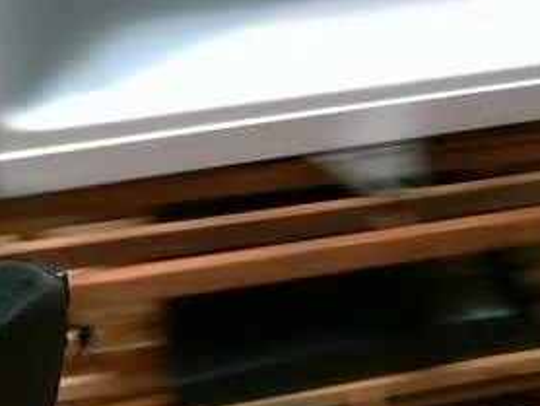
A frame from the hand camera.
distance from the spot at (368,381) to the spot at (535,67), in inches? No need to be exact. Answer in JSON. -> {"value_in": 8}
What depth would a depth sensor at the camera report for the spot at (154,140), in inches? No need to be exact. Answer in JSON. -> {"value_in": 15}
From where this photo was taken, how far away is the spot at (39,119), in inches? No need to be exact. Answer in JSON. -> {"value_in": 15}
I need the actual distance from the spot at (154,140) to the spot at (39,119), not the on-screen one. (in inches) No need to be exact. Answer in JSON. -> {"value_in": 2}
